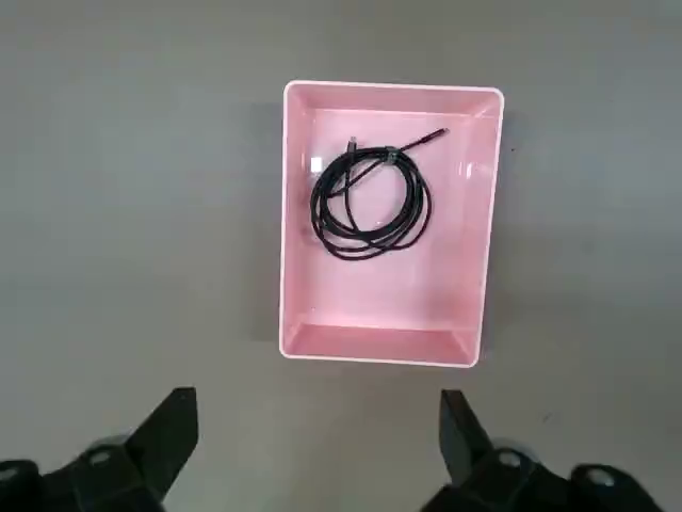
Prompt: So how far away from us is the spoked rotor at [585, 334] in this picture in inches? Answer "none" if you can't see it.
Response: none

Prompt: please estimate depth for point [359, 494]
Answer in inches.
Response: About 25.4 in

